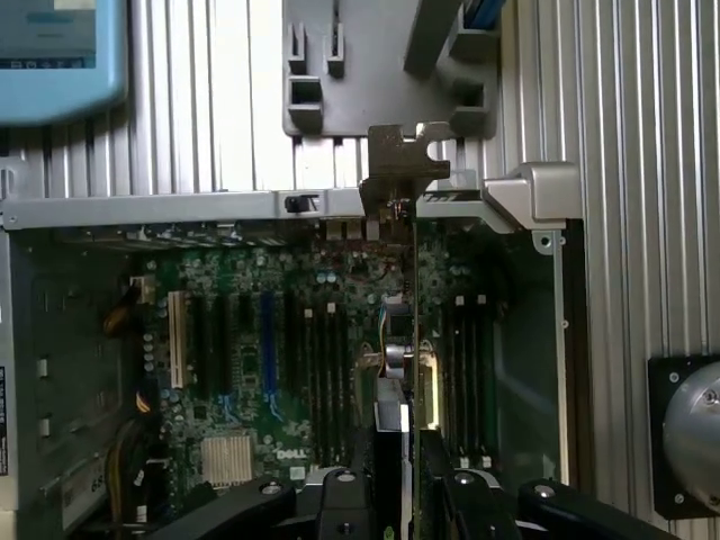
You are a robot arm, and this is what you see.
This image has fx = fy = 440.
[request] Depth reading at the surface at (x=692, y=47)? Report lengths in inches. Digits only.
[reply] 17.4
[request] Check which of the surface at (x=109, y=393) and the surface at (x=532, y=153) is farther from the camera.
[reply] surface at (x=532, y=153)
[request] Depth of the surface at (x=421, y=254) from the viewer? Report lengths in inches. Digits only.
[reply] 16.3
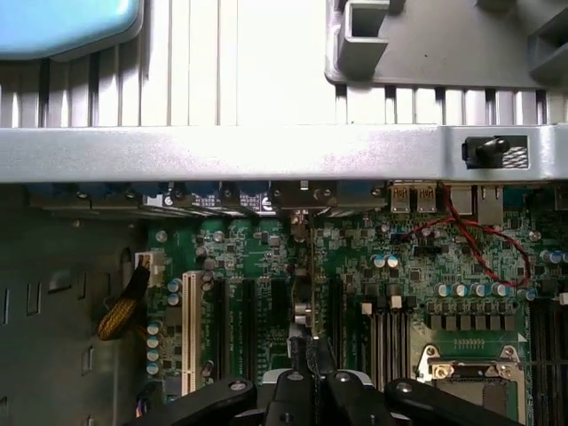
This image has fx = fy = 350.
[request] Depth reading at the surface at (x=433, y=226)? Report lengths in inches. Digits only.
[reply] 9.8
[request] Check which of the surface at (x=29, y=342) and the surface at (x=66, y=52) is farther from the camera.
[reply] surface at (x=66, y=52)
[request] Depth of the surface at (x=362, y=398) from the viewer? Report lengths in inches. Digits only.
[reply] 3.6
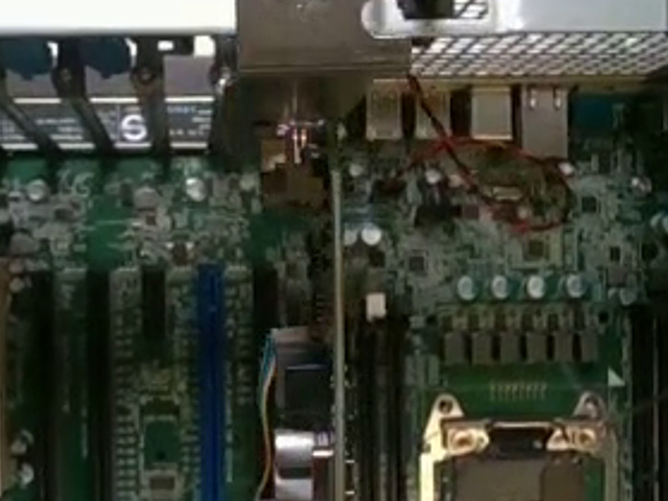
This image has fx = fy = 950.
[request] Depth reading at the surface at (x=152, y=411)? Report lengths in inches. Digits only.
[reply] 13.6
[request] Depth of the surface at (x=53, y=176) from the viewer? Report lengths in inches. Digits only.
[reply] 13.5
